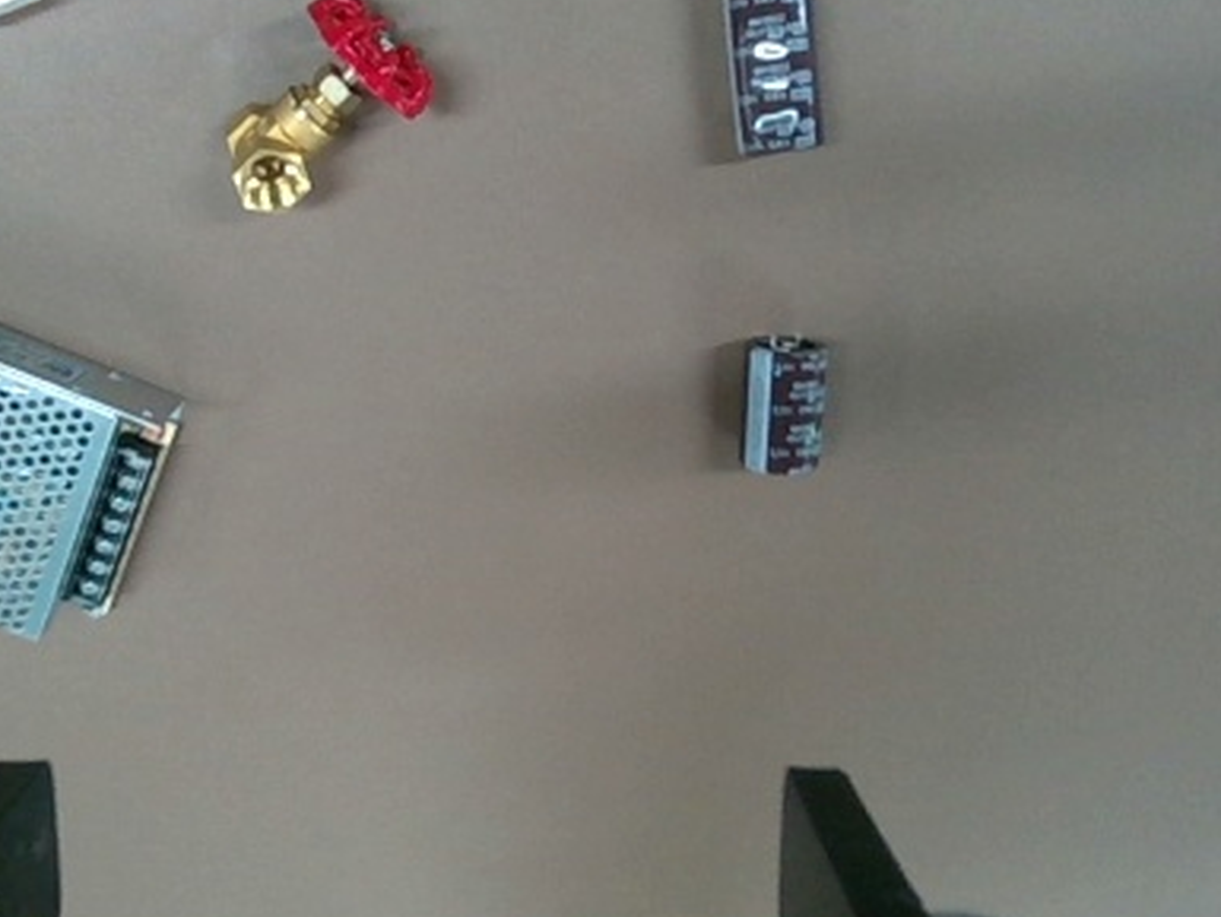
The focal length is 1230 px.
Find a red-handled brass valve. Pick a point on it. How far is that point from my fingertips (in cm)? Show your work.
Where the fingertips would meet: pixel (418, 833), depth ≈ 16.4 cm
Red-handled brass valve: pixel (277, 134), depth ≈ 42.0 cm
Forward = object depth − fingertip depth = 42.0 − 16.4 = 25.6 cm
Right of the fingertips ≈ -6.4 cm
Down from the fingertips ≈ -14.2 cm
Straight-line distance = √(forward² + right² + down²) = √(25.6² + (-6.4)² + (-14.2)²) = 30.0 cm
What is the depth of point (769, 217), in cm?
45.7
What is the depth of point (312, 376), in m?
0.47
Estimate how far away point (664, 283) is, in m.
0.46
